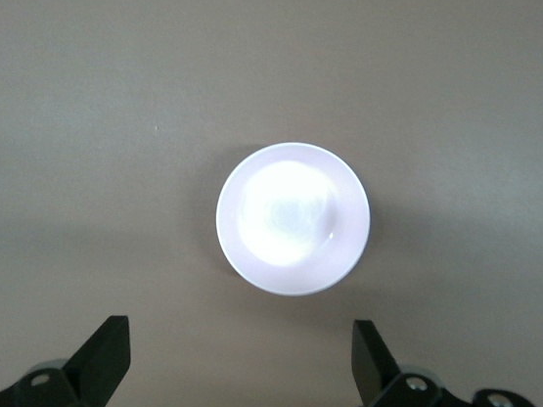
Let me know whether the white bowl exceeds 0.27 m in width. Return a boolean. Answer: false
